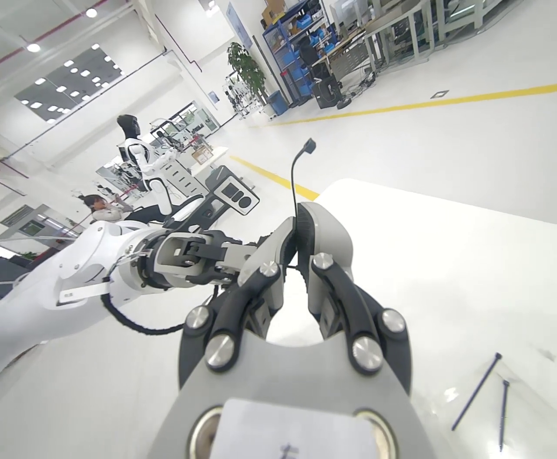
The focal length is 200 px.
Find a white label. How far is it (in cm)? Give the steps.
Position in the image: (252, 429)
Endpoints: (218, 428), (372, 428)
Apparent size = 372 − 218 = 154 px
Physical size ≈ 3.4 cm
Depth = focal length × physical size / apparent size = 200 × 3.4 / 154 = 4.4 cm
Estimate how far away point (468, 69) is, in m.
2.016
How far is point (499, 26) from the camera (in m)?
2.293
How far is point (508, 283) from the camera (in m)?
0.269
